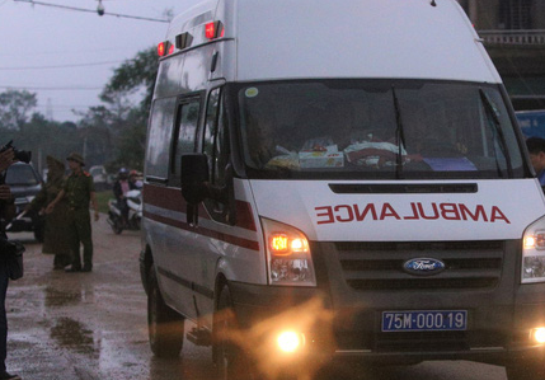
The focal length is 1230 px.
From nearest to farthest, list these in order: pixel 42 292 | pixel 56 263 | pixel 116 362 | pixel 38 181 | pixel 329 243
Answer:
1. pixel 329 243
2. pixel 116 362
3. pixel 42 292
4. pixel 56 263
5. pixel 38 181

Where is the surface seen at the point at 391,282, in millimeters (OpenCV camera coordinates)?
(708, 550, 7245)

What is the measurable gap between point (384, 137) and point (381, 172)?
0.31m

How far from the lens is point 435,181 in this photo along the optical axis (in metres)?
7.65

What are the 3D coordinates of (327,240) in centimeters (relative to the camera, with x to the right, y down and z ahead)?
(32, 30, 718)

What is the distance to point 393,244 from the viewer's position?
23.6 ft

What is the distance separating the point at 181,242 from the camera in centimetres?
942

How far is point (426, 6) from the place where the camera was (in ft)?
28.6

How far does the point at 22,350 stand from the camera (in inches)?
429

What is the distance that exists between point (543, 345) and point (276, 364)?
1658 mm

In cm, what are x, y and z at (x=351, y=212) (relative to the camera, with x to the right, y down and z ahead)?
(47, 14, 729)

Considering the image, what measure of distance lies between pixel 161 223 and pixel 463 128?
124 inches

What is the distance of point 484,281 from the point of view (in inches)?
289

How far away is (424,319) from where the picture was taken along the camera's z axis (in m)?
7.24

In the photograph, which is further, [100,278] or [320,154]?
[100,278]

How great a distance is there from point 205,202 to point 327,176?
117cm

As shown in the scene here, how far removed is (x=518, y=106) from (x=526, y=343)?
1130 inches

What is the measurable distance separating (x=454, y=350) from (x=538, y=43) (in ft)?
93.6

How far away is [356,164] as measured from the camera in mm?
7774

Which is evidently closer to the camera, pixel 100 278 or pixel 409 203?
pixel 409 203

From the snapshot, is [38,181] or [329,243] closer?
[329,243]

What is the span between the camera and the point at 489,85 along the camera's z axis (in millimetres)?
8409

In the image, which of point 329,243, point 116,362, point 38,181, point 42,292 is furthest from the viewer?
point 38,181
